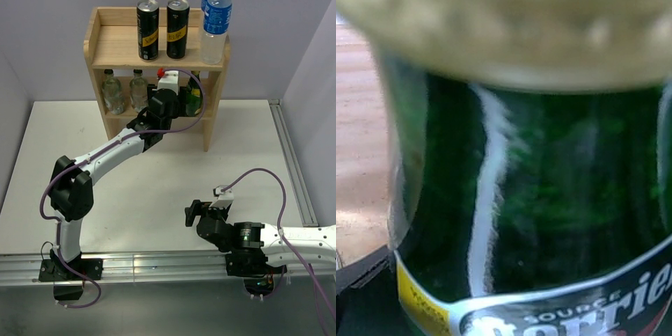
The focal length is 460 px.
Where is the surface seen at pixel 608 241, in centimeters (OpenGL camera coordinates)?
(1.6, -1.1, -6.6)

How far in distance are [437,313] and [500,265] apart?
0.067 ft

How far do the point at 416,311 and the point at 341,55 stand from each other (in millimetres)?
212

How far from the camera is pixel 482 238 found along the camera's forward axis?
0.067m

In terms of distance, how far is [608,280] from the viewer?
69mm

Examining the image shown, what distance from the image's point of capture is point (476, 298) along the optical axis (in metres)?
0.072

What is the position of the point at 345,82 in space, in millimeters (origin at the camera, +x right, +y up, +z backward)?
(-83, 45, -254)

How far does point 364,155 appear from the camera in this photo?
22.9 centimetres

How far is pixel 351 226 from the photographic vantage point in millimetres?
208

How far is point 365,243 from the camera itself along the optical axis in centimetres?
20.3

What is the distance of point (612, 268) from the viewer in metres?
0.068

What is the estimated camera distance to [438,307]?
0.079m

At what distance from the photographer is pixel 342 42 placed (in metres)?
0.270

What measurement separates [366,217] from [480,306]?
0.489 ft

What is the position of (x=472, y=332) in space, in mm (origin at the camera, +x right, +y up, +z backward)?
(-5, -28, -77)
